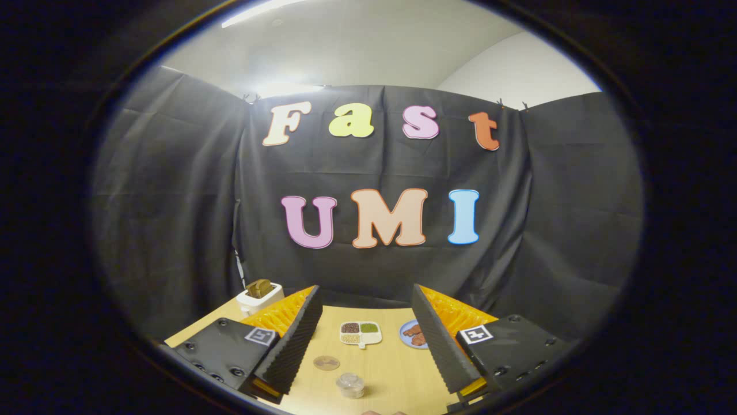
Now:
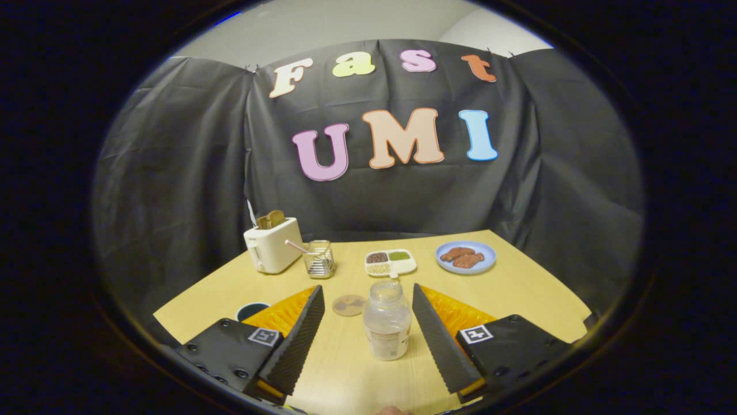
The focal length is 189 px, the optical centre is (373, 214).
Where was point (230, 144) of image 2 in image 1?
[221, 191]
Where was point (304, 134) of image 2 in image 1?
[293, 199]
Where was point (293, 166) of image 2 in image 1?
[280, 226]
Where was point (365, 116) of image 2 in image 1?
[354, 195]
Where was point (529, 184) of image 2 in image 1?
[504, 263]
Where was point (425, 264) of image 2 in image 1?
[389, 338]
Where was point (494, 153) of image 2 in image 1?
[475, 237]
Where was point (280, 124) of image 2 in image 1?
[270, 179]
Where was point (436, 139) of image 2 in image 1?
[420, 222]
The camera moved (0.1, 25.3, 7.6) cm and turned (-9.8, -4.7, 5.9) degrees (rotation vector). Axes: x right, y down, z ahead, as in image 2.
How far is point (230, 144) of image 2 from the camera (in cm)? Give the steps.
In image 1: (221, 191)
Lens distortion: too large to triangulate
Depth ≈ 76.8 cm
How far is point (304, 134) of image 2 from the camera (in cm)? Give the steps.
In image 1: (293, 199)
Lens distortion: too large to triangulate
Depth ≈ 83.3 cm
